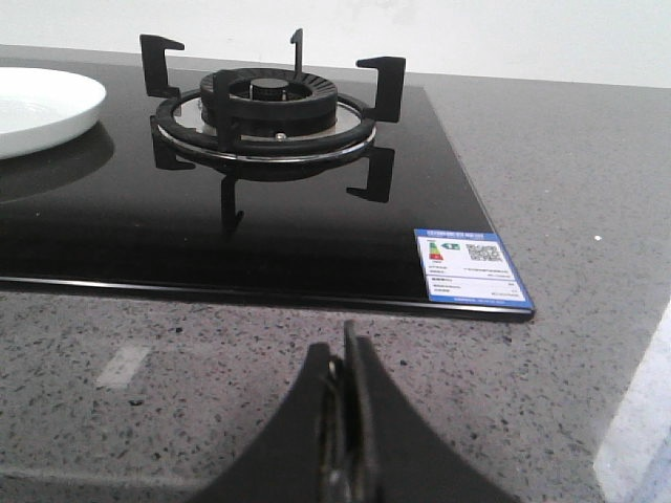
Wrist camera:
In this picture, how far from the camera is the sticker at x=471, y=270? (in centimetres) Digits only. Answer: 25.3
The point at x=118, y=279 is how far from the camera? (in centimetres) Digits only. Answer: 23.2
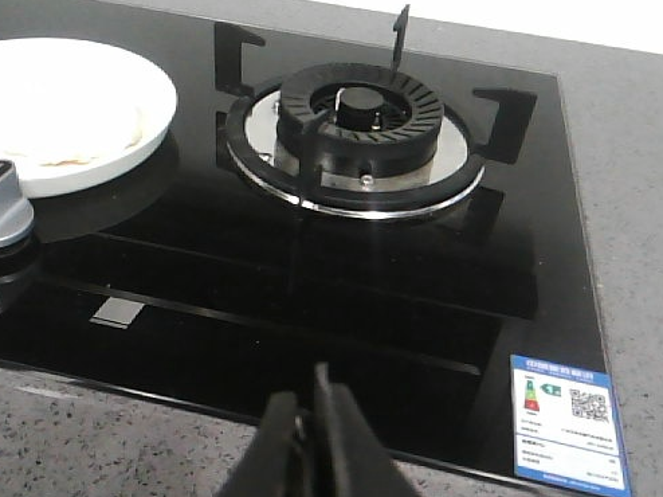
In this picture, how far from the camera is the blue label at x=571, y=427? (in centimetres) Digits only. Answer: 29.3
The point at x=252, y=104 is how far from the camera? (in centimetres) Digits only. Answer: 46.9
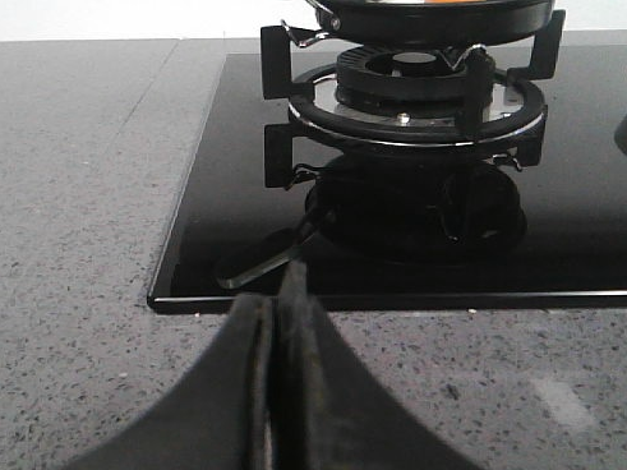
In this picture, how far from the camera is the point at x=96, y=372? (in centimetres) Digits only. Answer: 21.6
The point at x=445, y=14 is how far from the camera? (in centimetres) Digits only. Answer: 33.8
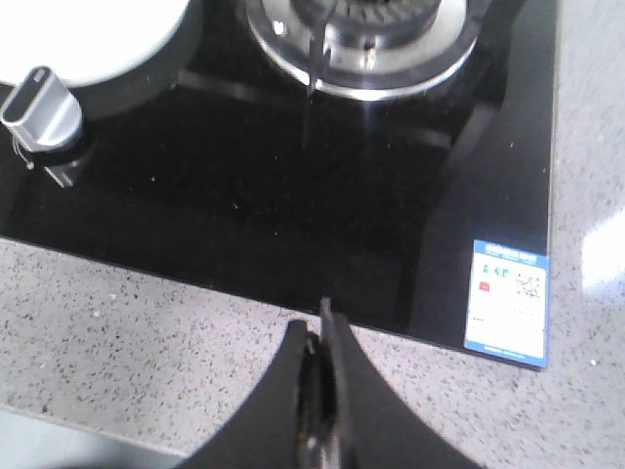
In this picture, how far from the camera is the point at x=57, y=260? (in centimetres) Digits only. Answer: 27.9
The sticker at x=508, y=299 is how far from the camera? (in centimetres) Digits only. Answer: 28.3
